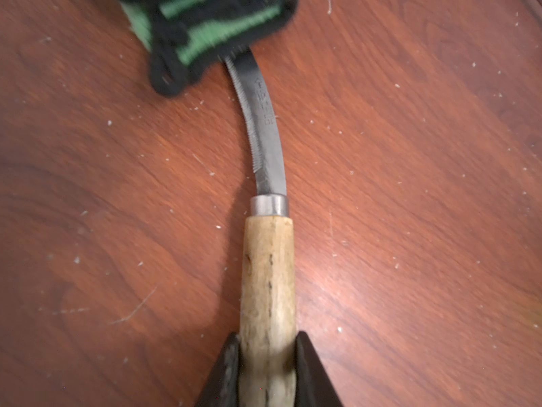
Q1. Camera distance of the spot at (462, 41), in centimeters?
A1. Approximately 16.6 centimeters.

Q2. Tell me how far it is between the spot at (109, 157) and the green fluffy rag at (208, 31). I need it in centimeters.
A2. They're about 6.6 centimeters apart.

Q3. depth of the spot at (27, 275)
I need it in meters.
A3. It's about 0.085 meters away.

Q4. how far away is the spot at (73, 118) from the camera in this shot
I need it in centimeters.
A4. 9.8 centimeters or so.

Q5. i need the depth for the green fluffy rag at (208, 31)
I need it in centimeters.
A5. 10.0 centimeters, roughly.

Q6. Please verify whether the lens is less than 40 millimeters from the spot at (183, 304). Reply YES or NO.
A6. NO

